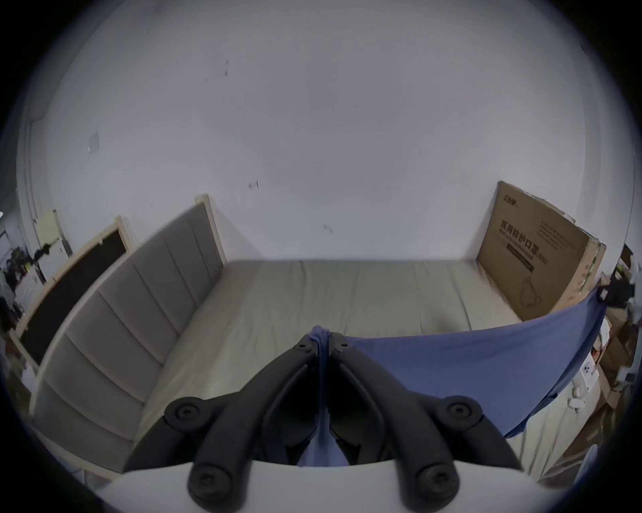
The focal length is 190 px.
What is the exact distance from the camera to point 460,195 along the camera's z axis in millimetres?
753

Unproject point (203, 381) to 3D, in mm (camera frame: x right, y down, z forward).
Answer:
(-363, 387, 437)

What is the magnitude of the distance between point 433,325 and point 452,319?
0.099m

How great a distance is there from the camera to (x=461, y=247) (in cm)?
90.5

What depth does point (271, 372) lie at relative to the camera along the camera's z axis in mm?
70

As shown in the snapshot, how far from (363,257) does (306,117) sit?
2.309ft

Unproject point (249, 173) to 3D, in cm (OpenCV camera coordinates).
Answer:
(-31.6, -36.5, 75.5)

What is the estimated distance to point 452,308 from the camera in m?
0.652

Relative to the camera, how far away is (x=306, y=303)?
726 mm

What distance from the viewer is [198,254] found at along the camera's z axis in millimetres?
730

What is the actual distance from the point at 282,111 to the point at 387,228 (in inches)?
27.43

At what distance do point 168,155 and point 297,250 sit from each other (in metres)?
0.860

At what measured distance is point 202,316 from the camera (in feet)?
2.172

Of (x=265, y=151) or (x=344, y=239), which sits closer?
(x=265, y=151)

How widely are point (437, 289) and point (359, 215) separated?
1.612 feet

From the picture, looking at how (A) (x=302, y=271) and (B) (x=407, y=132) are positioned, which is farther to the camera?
(A) (x=302, y=271)

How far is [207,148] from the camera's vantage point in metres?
0.681

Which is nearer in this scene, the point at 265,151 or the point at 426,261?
the point at 265,151

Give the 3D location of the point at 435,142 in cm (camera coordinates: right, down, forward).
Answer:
(49.3, -49.3, 63.3)

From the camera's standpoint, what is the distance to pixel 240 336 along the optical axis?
23.29 inches

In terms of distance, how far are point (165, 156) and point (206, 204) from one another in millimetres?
374
